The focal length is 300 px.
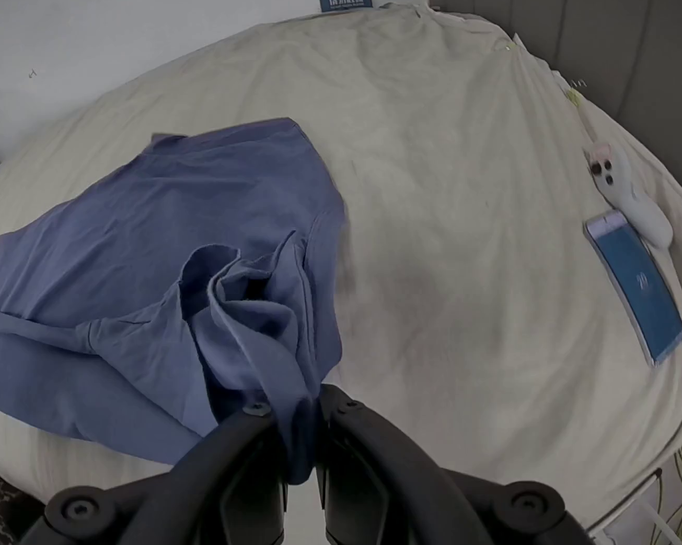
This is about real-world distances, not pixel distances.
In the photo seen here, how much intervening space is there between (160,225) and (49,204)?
345mm

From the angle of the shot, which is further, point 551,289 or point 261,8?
point 261,8

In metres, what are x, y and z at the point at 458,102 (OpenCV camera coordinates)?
(0.153, -0.210, 0.317)

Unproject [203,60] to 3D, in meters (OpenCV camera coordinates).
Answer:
(-0.347, -0.563, 0.592)

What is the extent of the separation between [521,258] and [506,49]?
17.62 inches

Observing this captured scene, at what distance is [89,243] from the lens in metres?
0.28

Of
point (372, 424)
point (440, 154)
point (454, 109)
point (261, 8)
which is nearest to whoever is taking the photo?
point (372, 424)

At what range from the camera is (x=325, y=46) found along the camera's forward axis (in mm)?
475

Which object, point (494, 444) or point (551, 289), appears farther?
point (551, 289)

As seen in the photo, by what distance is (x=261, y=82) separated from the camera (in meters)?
0.42

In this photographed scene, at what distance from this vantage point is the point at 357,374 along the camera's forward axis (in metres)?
0.20

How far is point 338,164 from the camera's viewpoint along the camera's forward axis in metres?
0.29

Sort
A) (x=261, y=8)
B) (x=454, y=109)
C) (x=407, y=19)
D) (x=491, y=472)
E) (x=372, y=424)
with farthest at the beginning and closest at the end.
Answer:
(x=261, y=8) → (x=407, y=19) → (x=454, y=109) → (x=491, y=472) → (x=372, y=424)

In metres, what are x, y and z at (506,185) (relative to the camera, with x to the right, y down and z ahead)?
(0.162, -0.081, 0.253)

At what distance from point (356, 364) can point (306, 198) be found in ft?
0.51

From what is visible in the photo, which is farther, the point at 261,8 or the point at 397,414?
the point at 261,8

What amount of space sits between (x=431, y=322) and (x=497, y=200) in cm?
13.5

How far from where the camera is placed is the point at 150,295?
23.9 cm

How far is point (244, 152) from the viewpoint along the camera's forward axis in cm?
31.2

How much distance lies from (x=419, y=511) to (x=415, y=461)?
0.054 ft

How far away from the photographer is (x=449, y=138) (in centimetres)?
28.9

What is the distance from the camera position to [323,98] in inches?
14.06

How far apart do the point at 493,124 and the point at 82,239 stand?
20.75 inches
